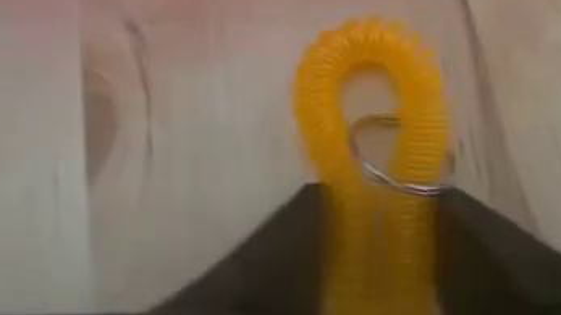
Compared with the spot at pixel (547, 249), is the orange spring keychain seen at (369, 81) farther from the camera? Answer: yes
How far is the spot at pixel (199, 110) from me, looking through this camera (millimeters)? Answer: About 120 millimeters from the camera.
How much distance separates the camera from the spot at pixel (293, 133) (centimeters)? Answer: 11.7 centimeters.
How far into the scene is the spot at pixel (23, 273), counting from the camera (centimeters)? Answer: About 11.8 centimeters from the camera.
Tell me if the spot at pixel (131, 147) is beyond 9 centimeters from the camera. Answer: yes
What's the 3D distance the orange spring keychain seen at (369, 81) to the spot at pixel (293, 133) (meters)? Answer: Around 0.021 meters.
